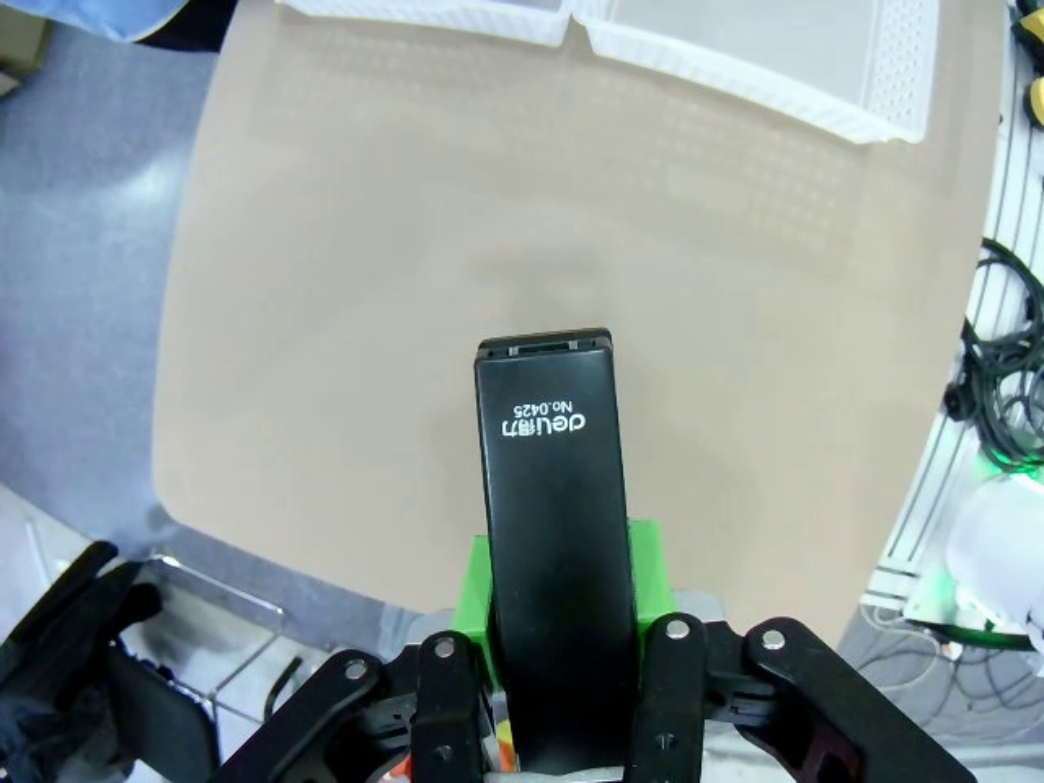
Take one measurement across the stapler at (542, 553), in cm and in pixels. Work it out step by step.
Actual size ≈ 2.8 cm
Edge pixels: (490, 558), (628, 546)
Size in pixels = sqrt((628 - 490)^2 + (558 - 546)^2) = 139 px
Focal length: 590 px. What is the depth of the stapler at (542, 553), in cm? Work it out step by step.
Depth = focal length * actual size / size in pixels = 590 * 2.8 / 139 = 11.9 cm
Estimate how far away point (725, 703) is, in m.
0.10
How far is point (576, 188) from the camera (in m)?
0.36
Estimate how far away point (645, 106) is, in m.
0.35
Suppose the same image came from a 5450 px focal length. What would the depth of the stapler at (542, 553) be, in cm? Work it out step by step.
Depth = focal length * actual size / size in pixels = 5450 * 2.8 / 139 = 109.8 cm
